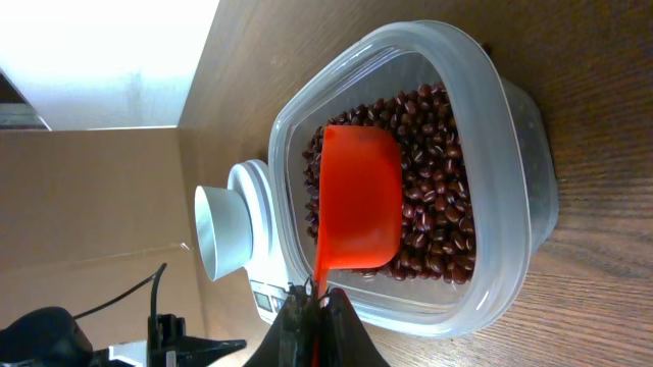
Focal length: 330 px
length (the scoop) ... 5.7 centimeters
